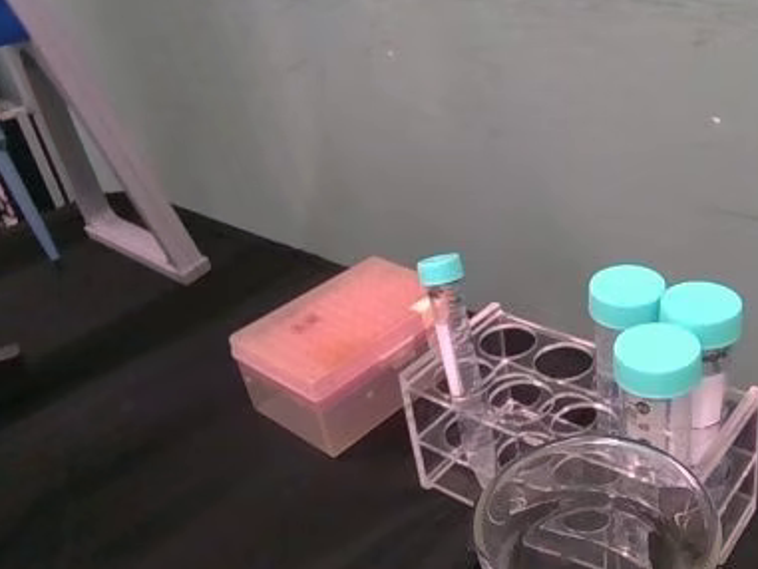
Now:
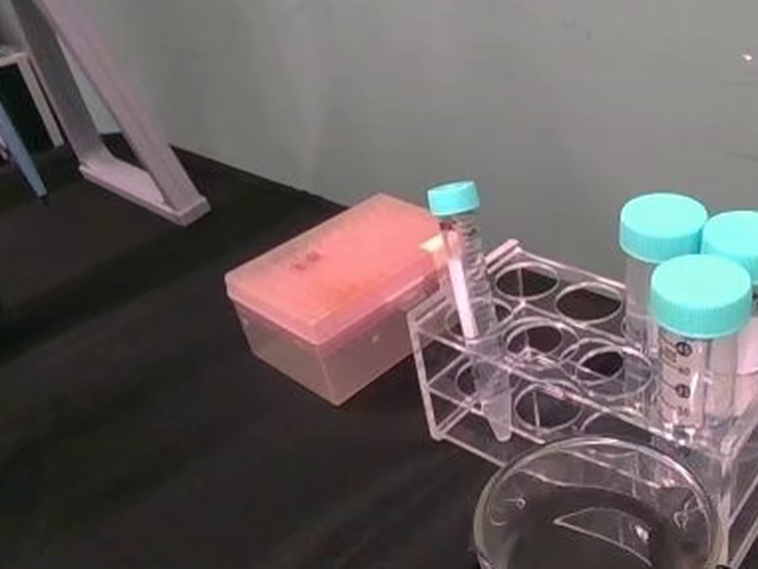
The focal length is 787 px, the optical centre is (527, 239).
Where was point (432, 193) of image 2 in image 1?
[421, 265]
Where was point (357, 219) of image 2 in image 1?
[351, 282]
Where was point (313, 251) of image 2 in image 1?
[311, 313]
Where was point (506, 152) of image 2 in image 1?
[492, 206]
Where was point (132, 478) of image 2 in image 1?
[144, 528]
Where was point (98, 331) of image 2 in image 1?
[108, 388]
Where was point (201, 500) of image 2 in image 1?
[210, 548]
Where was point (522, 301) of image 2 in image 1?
[504, 360]
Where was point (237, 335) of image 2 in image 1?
[240, 391]
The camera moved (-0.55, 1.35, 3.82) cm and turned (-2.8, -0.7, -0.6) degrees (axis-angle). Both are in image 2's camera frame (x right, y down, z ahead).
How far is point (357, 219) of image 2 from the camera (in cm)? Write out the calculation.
Same point in image 1: (351, 282)
Lens distortion: small
Without the rotation = (351, 282) rotated by (2.8, 0.7, 0.6) degrees = (361, 242)
Shift in y = 242 - 219 = 23 px
Pixels from centre = 242 - 239 = 3 px
Depth = (focal length · move down - pixels from centre · move ahead) / shift = (787 · 1.35 - 3 · 3.82) / 23 = (1062.45 - 11.46) / 23 = 1050.99 / 23 = 45.7 cm
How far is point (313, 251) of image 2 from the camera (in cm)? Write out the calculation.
Same point in image 1: (311, 313)
Lens distortion: small
Without the rotation = (311, 313) rotated by (2.8, 0.7, 0.6) degrees = (321, 272)
Shift in y = 272 - 251 = 21 px
Pixels from centre = 272 - 239 = 33 px
Depth = (focal length · move down - pixels from centre · move ahead) / shift = (787 · 1.35 - 33 · 3.82) / 21 = (1062.45 - 126.06) / 21 = 936.39 / 21 = 44.6 cm
